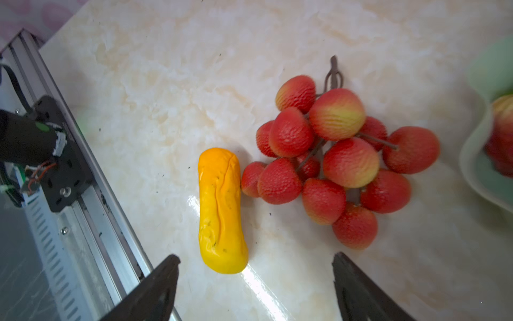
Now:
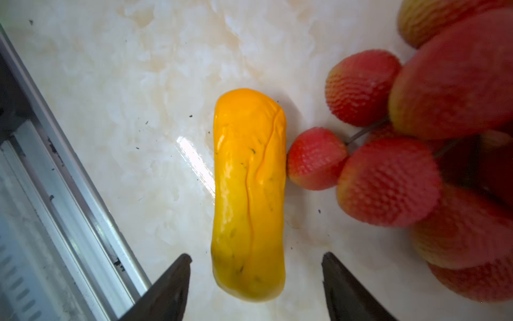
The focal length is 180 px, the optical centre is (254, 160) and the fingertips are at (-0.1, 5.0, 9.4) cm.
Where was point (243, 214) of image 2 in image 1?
[214, 212]
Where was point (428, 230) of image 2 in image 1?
[307, 205]
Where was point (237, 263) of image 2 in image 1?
[212, 242]
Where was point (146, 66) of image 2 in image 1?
[163, 143]
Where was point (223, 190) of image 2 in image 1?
[203, 200]
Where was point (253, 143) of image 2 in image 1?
[218, 173]
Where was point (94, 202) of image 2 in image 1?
[128, 232]
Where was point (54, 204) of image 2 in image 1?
[101, 238]
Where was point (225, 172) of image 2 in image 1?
[204, 191]
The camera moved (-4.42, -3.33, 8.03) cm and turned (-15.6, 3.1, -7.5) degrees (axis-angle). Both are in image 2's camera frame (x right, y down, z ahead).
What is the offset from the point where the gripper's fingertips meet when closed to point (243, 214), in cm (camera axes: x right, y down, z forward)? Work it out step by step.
In image 1: (214, 212)
Lens distortion: small
Without the rotation = (214, 212) rotated by (15.6, -3.1, 7.5) degrees = (202, 156)
Shift in y = 156 - 214 = -58 px
Pixels from centre = 156 - 160 = -4 px
Depth = (focal length * move down - pixels from centre * move ahead) / shift = (180 * (-3.33) - (-4) * 8.03) / (-58) = (-599.4 - (-32.12)) / (-58) = -567.28 / (-58) = 9.8 cm
Right of the camera ≈ -0.6 cm
Down from the camera ≈ 2.7 cm
Offset = (right, down, depth) - fingertips = (-0.6, 2.7, 9.8) - (-0.1, 5.0, 9.4) = (-0.5, -2.3, 0.4) cm
Between the fingers? no
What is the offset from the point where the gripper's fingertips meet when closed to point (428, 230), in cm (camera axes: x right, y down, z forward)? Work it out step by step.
In image 1: (307, 205)
Lens distortion: small
Without the rotation = (307, 205) rotated by (15.6, -3.1, 7.5) degrees = (292, 161)
Shift in x = 292 - 428 = -136 px
Pixels from centre = 292 - 254 = 38 px
Depth = (focal length * move right - pixels from centre * move ahead) / shift = (180 * (-4.42) - 38 * 8.03) / (-136) = (-795.6 - 305.14) / (-136) = -1100.74 / (-136) = 8.1 cm
Right of the camera = (x - centre x) * depth / focal length = (428 - 254) * 8.1 / 180 = 7.8 cm
Down from the camera = (y - centre y) * depth / focal length = (230 - 160) * 8.1 / 180 = 3.1 cm
Offset = (right, down, depth) - fingertips = (7.8, 3.1, 8.1) - (-0.1, 5.0, 9.4) = (7.9, -1.9, -1.3) cm
Between the fingers? no
